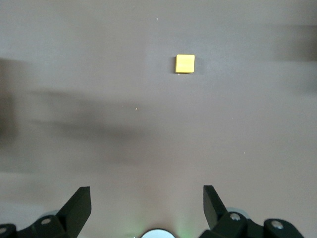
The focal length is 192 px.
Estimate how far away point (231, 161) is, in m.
0.651
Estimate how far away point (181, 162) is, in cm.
65.7
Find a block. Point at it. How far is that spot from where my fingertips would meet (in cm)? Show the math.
Where the fingertips would meet: pixel (147, 189), depth ≈ 16.4 cm
Block: pixel (184, 63), depth ≈ 54.3 cm
Ahead = object depth − fingertip depth = 54.3 − 16.4 = 37.9 cm
Right of the fingertips ≈ 8.1 cm
Down from the fingertips ≈ -21.9 cm
Distance = √(ahead² + right² + down²) = √(37.9² + 8.1² + (-21.9)²) = 44.5 cm
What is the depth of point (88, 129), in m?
0.641
